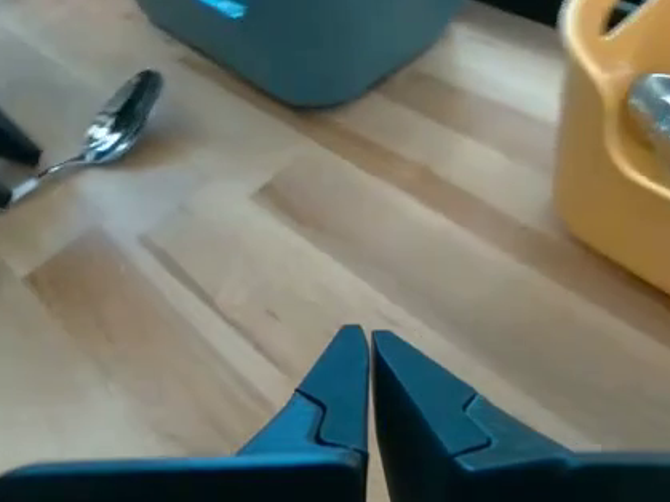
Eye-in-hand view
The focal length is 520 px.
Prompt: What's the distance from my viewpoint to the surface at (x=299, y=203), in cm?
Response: roughly 22.4 cm

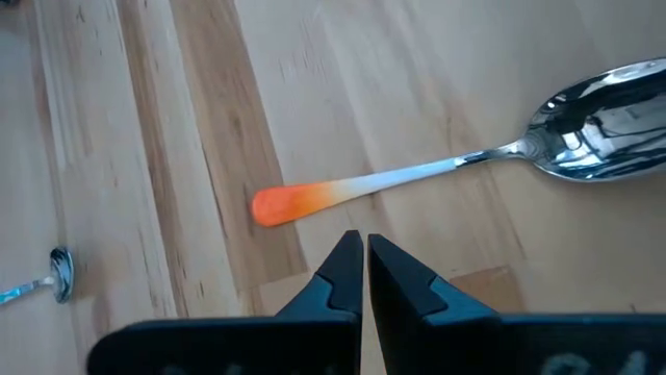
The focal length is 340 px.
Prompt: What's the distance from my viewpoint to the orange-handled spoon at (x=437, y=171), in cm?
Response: roughly 13.3 cm

